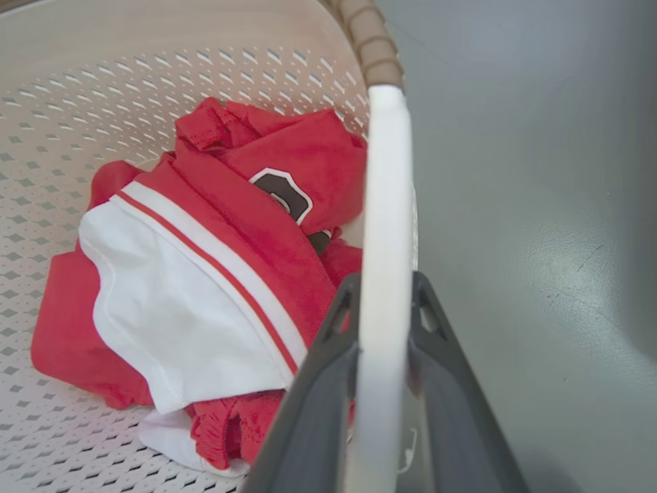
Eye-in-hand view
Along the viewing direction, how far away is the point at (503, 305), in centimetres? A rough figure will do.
22 centimetres

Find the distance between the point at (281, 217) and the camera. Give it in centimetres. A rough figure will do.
21 centimetres

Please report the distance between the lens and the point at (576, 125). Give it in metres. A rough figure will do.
0.22 metres

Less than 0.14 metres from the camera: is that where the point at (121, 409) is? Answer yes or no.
no

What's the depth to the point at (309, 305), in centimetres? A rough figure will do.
20 centimetres

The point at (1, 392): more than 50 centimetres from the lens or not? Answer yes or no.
no

